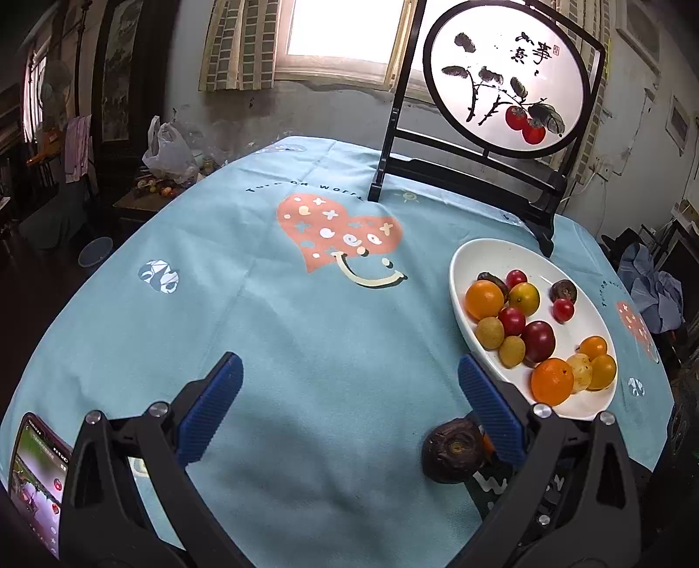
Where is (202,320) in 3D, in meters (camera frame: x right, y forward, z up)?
(-0.120, 0.195, -0.035)

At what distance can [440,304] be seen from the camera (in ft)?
0.84

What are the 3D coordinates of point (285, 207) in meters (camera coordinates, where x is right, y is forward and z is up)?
(-0.078, 0.316, 0.086)

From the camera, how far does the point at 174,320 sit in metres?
0.19

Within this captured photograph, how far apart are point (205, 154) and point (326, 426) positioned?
1.21 metres

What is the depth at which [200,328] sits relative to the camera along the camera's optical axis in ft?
0.62

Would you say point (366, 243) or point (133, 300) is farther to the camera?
point (366, 243)

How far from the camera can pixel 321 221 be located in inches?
12.44

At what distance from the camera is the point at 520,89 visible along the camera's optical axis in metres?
0.29

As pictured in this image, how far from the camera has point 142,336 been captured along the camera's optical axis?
0.550 ft

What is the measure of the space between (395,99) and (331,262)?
11.82 inches

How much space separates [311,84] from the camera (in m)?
0.87

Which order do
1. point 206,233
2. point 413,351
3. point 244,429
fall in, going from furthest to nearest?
point 206,233
point 413,351
point 244,429

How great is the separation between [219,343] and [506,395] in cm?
19.0

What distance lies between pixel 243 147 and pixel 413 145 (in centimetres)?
75.7

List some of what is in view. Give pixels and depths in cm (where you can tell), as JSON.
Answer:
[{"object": "white plate", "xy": [470, 258], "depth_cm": 29.0}, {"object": "dark wrinkled fruit", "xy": [455, 449], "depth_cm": 13.9}, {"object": "phone", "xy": [37, 476]}, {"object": "round painted screen", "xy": [507, 83], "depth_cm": 29.7}]

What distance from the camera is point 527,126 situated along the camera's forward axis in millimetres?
327

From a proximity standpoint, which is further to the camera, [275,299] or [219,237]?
[219,237]
